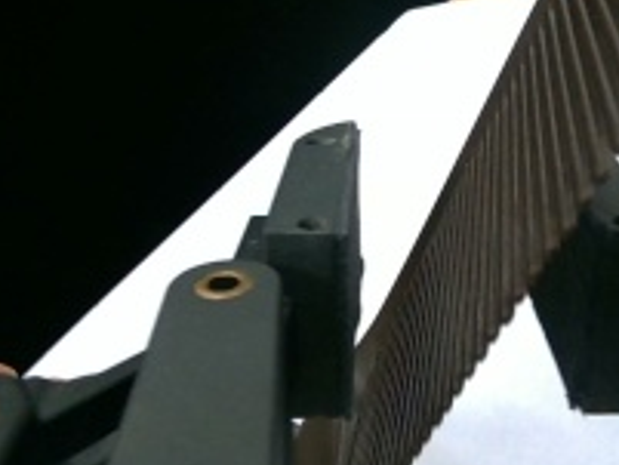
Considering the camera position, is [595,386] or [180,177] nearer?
[595,386]

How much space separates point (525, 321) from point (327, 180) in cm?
19.0

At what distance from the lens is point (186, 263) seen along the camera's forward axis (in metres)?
0.472

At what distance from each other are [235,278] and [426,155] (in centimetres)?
33.1

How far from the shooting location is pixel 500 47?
17.39 inches

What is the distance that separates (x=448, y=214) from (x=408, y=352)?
0.069ft

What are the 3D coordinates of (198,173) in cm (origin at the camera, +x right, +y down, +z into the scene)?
(-20.4, -11.1, 128.8)

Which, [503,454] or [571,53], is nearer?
[571,53]

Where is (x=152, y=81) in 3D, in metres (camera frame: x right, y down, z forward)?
(-0.273, -0.267, 1.207)

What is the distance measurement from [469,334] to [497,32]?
0.428m

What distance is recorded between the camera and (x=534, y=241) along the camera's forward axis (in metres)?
0.068

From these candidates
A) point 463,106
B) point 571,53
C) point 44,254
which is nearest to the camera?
point 571,53

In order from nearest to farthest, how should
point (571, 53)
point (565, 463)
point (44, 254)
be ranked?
point (571, 53), point (565, 463), point (44, 254)

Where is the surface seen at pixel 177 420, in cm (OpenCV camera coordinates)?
(-1.1, 1.6, 5.8)

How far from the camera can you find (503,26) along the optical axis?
18.18 inches

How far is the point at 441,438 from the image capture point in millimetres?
243

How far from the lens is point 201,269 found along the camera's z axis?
0.079 metres

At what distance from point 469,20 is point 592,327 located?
470 mm

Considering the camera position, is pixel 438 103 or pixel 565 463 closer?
pixel 565 463

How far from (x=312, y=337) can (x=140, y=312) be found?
39.2cm

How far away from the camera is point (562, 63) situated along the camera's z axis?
0.069m

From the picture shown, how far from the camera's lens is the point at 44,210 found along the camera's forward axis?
1.185 m

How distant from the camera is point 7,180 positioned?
114.9cm
